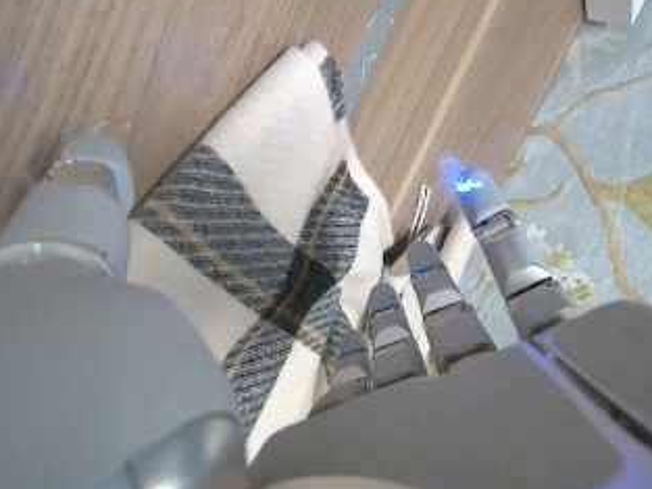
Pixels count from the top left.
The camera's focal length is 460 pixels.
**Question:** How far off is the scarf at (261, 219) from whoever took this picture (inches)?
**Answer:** Around 8.7 in.

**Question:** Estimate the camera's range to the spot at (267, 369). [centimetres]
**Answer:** Maybe 24.4 cm.

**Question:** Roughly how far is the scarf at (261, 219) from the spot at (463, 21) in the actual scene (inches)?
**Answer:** Approximately 7.7 in.

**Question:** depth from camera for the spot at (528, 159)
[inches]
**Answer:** Approximately 18.2 in.

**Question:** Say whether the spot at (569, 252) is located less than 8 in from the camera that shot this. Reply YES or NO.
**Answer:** NO

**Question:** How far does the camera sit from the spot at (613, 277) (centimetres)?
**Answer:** Roughly 39.6 cm from the viewpoint.

